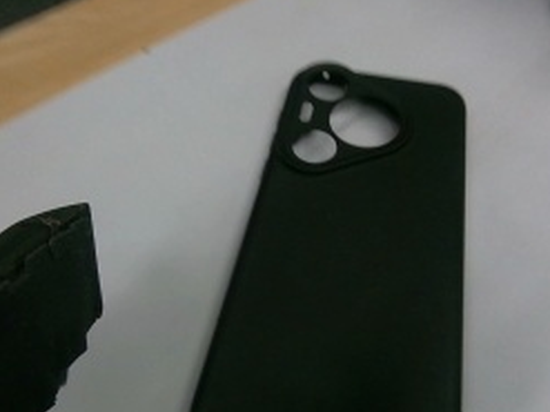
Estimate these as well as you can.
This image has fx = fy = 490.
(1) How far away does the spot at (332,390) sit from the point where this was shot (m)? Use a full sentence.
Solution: The camera sees the spot at (332,390) at a depth of 0.142 meters.
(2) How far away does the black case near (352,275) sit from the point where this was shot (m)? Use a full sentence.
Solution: The camera sees the black case near (352,275) at a depth of 0.162 meters.
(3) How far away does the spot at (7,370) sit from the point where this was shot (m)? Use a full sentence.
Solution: The camera sees the spot at (7,370) at a depth of 0.065 meters.
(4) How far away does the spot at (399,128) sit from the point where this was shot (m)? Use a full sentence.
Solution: The camera sees the spot at (399,128) at a depth of 0.200 meters.
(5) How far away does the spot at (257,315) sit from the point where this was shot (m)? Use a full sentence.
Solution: The camera sees the spot at (257,315) at a depth of 0.155 meters.
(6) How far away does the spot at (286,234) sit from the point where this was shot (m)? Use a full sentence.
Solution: The camera sees the spot at (286,234) at a depth of 0.172 meters.
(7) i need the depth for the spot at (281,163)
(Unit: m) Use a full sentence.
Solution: From the viewpoint of this photo, the spot at (281,163) is 0.190 meters away.
